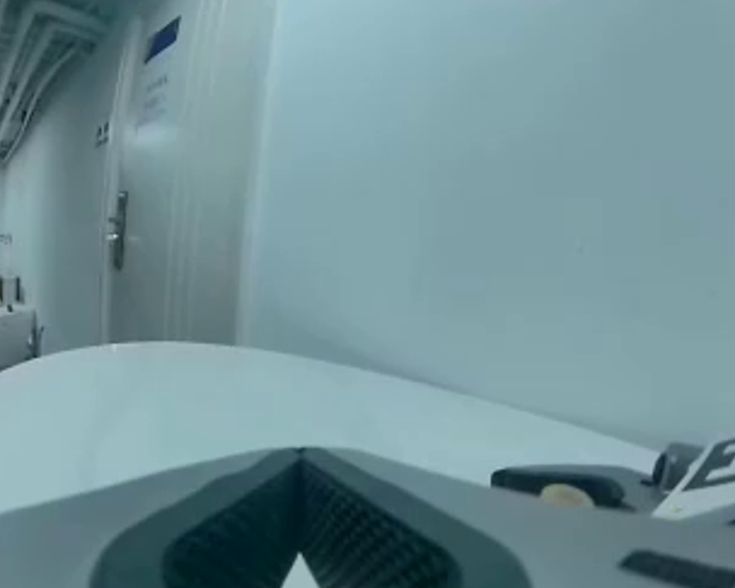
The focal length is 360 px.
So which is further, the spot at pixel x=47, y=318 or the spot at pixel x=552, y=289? the spot at pixel x=47, y=318
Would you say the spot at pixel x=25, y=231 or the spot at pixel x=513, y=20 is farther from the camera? the spot at pixel x=25, y=231
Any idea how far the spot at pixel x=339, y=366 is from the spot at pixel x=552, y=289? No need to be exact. about 0.36 meters
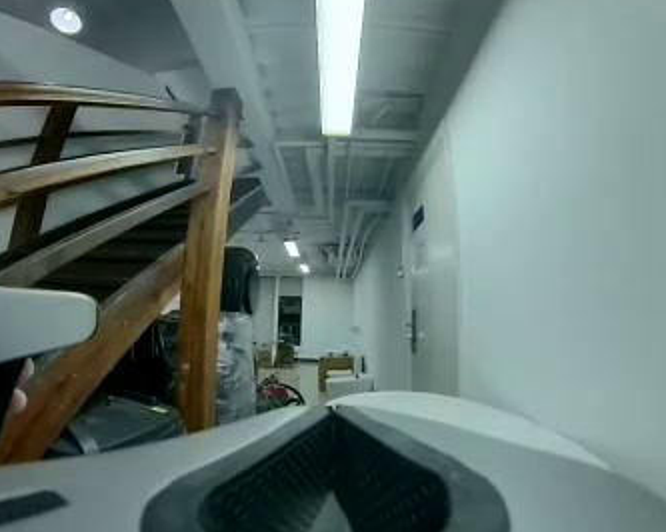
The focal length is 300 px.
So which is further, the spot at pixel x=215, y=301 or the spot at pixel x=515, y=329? the spot at pixel x=215, y=301
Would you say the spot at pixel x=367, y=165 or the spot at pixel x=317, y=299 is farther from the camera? the spot at pixel x=317, y=299
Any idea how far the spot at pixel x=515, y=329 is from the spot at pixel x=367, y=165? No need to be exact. about 1.62 meters
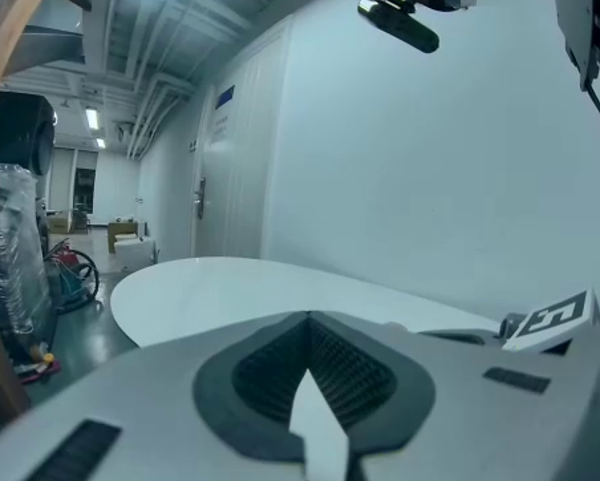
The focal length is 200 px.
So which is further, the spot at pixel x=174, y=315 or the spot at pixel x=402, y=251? the spot at pixel x=402, y=251
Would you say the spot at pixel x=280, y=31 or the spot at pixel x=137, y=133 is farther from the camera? the spot at pixel x=137, y=133
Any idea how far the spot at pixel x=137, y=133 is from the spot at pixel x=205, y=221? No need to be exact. about 2.39 meters
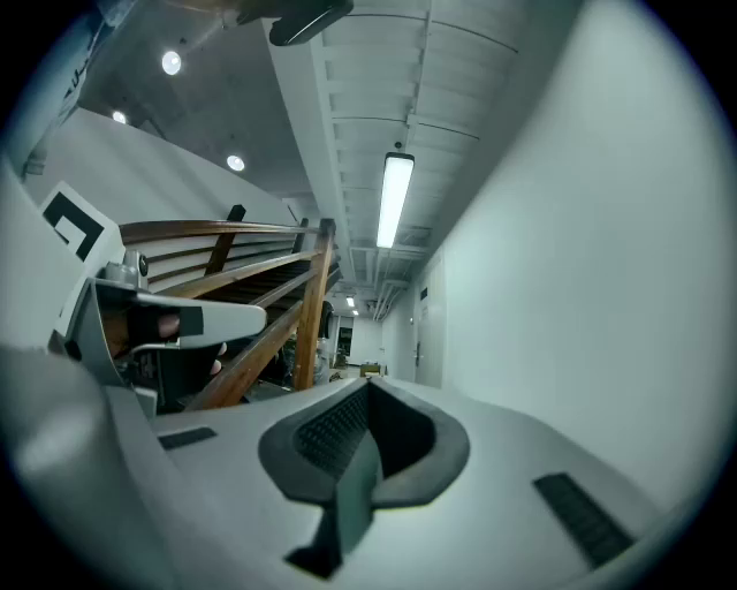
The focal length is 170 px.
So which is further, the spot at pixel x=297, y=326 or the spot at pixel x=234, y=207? the spot at pixel x=234, y=207
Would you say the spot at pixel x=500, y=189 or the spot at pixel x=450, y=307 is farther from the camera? the spot at pixel x=450, y=307
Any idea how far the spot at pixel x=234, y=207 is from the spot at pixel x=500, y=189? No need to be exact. about 2.52 meters
